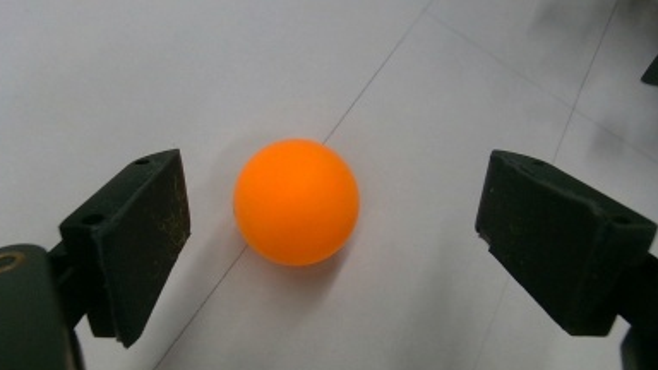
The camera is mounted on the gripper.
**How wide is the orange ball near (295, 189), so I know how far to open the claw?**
Roughly 4 centimeters.

